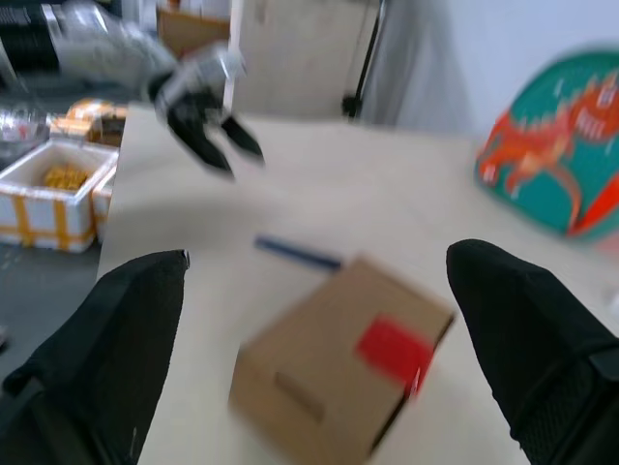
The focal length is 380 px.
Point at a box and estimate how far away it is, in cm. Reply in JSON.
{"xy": [323, 383], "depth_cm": 22.0}
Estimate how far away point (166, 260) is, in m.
0.088
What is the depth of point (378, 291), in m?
0.300
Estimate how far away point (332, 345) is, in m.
0.245
